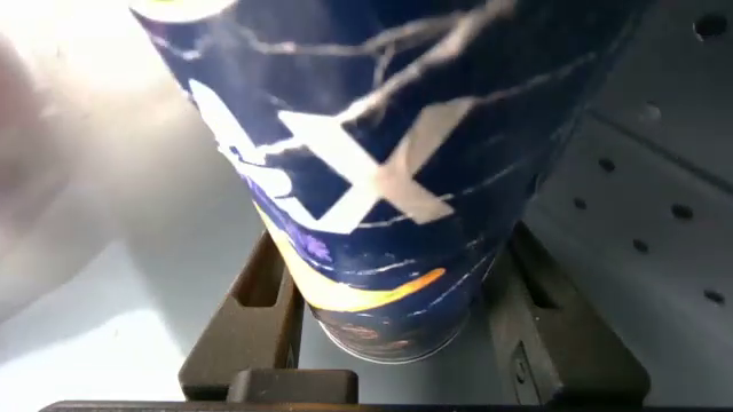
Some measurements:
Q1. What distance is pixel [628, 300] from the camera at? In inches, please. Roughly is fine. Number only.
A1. 5

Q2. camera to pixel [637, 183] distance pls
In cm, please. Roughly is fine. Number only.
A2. 12

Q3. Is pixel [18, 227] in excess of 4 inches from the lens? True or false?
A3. true

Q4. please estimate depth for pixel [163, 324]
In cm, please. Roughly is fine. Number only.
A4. 17

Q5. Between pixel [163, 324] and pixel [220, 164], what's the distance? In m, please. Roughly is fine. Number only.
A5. 0.10

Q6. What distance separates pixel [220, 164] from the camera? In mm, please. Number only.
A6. 224

